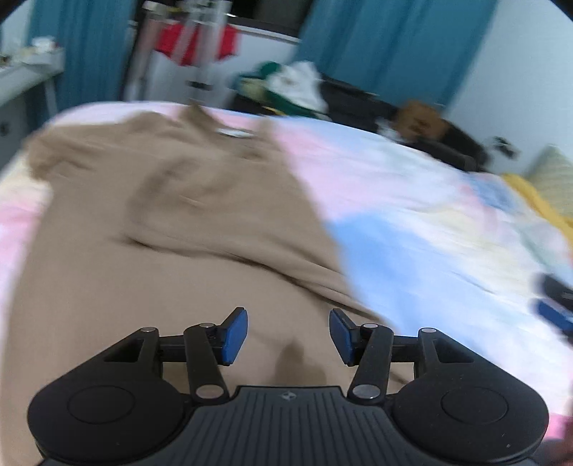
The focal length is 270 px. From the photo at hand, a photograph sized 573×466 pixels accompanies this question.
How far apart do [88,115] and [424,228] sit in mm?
659

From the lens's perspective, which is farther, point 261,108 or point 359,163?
point 261,108

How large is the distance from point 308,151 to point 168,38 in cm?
102.1

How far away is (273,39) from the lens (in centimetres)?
125.4

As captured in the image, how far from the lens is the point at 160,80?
1188 millimetres

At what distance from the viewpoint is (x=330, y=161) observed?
1.595 feet

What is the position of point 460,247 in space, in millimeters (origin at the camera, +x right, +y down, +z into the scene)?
(346, -2, 456)

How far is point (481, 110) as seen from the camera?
4.329 feet

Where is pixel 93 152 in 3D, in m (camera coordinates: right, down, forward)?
(-0.272, -0.134, 0.278)

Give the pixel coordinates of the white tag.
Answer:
(235,133)

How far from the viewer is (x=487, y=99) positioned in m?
1.24

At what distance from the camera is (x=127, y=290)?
19.0cm

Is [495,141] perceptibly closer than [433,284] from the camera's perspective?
No

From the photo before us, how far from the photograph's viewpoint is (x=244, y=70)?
1.35 m

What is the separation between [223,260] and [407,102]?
1.80 metres

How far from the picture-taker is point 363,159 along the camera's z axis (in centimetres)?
54.6

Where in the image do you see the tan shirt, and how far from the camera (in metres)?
(172, 215), 0.261 metres

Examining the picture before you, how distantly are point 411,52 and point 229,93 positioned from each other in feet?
4.21

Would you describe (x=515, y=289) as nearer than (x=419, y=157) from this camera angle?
Yes
